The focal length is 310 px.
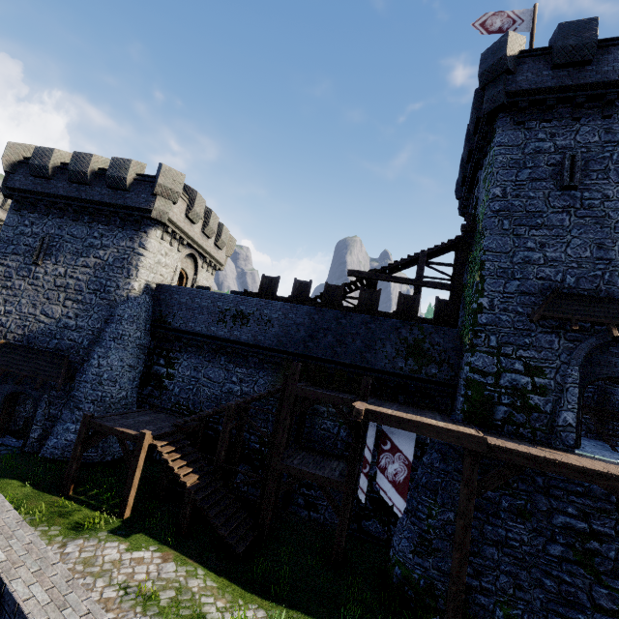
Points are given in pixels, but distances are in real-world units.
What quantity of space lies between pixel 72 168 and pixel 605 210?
2661cm

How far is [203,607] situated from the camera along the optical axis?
8.58 metres

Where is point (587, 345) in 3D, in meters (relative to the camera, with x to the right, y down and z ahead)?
(10.07, 1.31, 11.20)

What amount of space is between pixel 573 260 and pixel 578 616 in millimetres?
11528

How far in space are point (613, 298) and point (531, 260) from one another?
115 inches

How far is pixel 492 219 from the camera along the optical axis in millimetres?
13250

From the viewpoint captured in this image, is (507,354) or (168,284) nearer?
(507,354)

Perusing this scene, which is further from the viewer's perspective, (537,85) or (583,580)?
(537,85)

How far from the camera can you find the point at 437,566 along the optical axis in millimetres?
10156

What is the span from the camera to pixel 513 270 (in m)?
12.6

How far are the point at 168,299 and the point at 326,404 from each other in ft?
37.5

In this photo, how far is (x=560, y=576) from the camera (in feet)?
31.4

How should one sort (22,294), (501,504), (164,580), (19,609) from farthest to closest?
(22,294) > (501,504) > (164,580) > (19,609)

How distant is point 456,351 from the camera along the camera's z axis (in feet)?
47.7

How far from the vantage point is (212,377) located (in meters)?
17.8

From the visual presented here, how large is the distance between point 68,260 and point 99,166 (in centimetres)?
600

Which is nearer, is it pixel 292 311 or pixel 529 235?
pixel 529 235

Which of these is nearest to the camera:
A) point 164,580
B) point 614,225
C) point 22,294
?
point 164,580

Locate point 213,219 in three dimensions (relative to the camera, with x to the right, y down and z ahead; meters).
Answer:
(-7.24, -6.81, 23.30)

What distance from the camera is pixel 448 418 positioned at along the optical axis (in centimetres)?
1246

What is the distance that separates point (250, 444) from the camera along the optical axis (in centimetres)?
1656

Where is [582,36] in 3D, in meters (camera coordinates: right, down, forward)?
(11.10, -11.10, 12.57)

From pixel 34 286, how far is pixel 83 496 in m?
12.8
